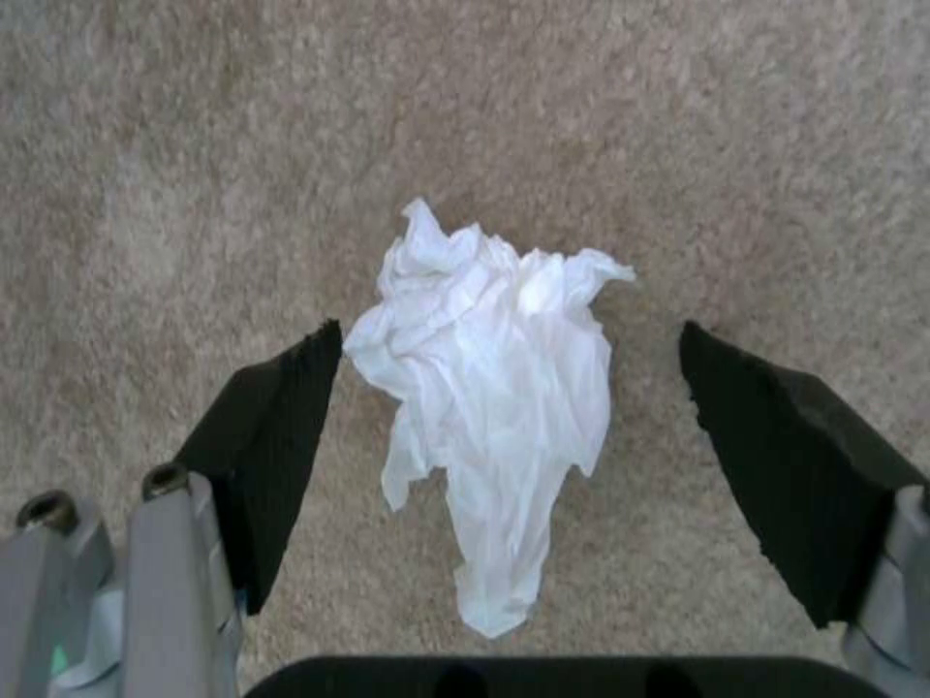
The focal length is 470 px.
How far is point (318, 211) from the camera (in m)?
0.148
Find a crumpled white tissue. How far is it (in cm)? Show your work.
Location: (494, 388)
Edge pixels: (349, 359), (595, 467)
Apparent span = sqrt((595 - 349)**2 + (467 - 359)**2) = 269 px
Physical span ~ 7.5 cm
Depth = focal length * physical span / apparent span = 470 * 7.5 / 269 = 13.1 cm
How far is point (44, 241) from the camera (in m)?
0.189
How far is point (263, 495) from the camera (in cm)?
8.7
